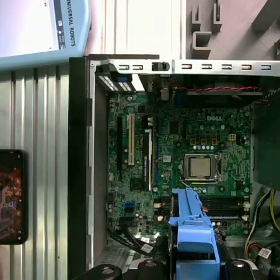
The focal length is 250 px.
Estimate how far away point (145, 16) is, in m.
0.442
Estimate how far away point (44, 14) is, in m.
0.406
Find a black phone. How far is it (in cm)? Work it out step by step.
Location: (1, 196)
Edges: (2, 149), (3, 244)
Span in pixels = √((3 − 2)² + (244 − 149)²) = 95 px
Physical span ≈ 16.4 cm
Depth = focal length × physical span / span in pixels = 250 × 16.4 / 95 = 43.2 cm
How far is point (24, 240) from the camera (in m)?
0.435
